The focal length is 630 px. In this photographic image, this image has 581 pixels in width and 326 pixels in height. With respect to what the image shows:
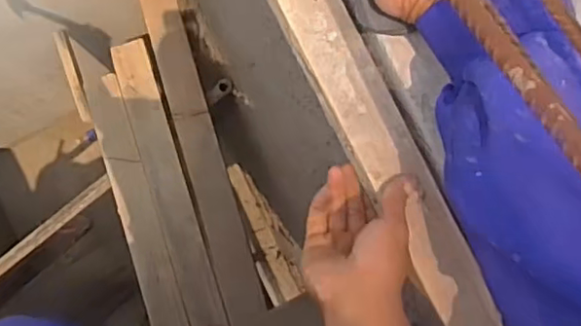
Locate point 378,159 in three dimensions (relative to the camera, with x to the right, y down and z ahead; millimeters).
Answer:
(75, -4, 585)

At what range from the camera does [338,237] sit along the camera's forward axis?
586 millimetres

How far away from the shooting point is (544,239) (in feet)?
1.44

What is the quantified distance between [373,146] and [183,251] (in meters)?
1.28

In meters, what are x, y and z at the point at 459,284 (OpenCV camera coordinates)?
(0.152, 0.112, 0.610)

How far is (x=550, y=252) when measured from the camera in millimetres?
436

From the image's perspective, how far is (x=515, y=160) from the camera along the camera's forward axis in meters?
0.45

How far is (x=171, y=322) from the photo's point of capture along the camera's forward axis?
1.76m

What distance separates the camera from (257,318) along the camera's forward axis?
5.869ft

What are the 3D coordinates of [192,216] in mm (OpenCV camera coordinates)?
(-289, 154, 1786)

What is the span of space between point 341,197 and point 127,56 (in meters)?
1.34

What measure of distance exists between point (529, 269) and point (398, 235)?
0.12 meters

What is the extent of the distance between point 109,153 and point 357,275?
1.41 metres

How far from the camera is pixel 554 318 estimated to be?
43.1 cm

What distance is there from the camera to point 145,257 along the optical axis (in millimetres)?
1768

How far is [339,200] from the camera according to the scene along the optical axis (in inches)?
23.70
